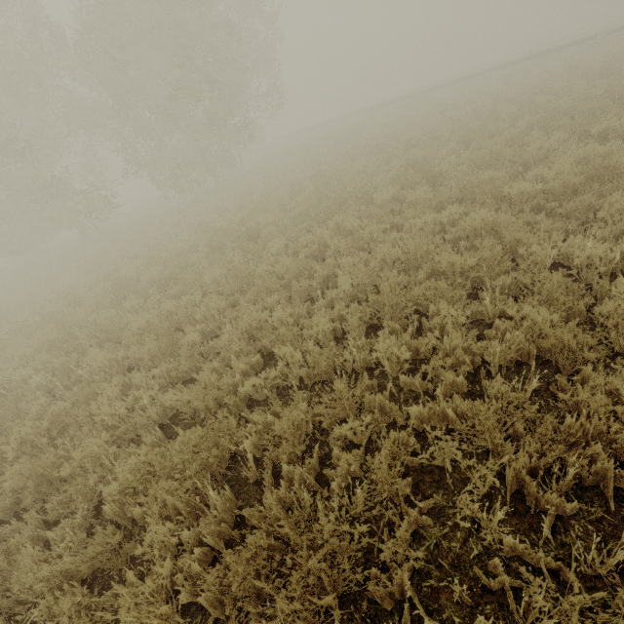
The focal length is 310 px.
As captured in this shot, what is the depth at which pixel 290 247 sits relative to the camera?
852 cm

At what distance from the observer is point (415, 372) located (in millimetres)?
4055

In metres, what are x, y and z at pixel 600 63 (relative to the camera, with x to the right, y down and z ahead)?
(13.98, -12.04, 15.14)

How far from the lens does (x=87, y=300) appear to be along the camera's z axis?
367 inches

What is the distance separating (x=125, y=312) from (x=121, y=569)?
6.57 meters

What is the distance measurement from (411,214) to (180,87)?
49.7 feet

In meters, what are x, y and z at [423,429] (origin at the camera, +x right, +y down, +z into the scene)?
(1.22, 1.28, 3.40)

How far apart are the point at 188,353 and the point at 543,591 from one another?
5.16 meters

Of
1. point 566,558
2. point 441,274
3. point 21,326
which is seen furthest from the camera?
point 21,326

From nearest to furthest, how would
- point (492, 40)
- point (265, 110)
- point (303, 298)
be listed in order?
1. point (303, 298)
2. point (265, 110)
3. point (492, 40)

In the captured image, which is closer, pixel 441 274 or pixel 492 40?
pixel 441 274

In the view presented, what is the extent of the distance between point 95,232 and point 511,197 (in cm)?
2633

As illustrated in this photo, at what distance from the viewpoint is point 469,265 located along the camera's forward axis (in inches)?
186

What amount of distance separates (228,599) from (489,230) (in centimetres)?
627

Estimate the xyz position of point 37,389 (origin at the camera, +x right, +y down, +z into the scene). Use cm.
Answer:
(-596, 168, 678)

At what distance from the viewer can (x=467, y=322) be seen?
4.25 m

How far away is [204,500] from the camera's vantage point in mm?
3504

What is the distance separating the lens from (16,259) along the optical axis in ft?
62.3

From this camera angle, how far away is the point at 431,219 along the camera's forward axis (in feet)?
22.1

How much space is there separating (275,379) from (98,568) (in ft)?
8.86

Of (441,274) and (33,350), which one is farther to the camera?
(33,350)

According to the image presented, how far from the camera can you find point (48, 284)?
13.5m

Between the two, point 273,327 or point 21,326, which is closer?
point 273,327
